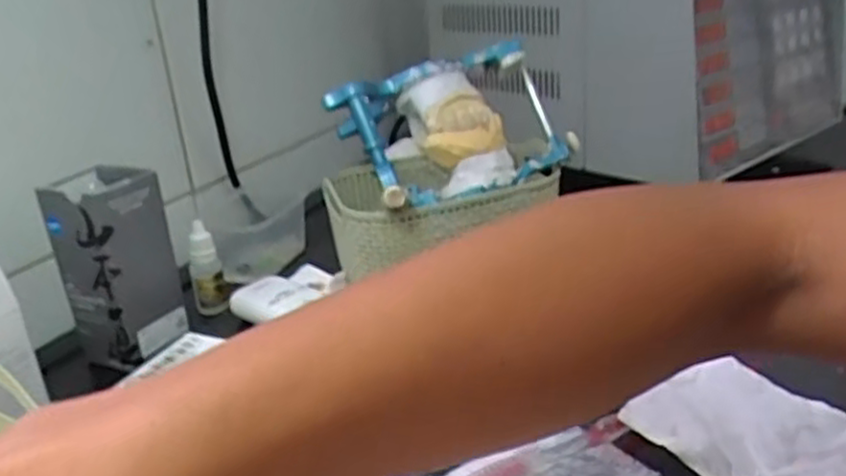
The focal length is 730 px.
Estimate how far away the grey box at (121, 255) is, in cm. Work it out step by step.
Edges: (89, 168), (147, 358)
True span ~ 14.0 cm
Apparent span = sqrt((147 - 89)**2 + (358 - 168)**2) = 199 px
Depth = focal length * true span / apparent span = 730 * 14.0 / 199 = 51.4 cm
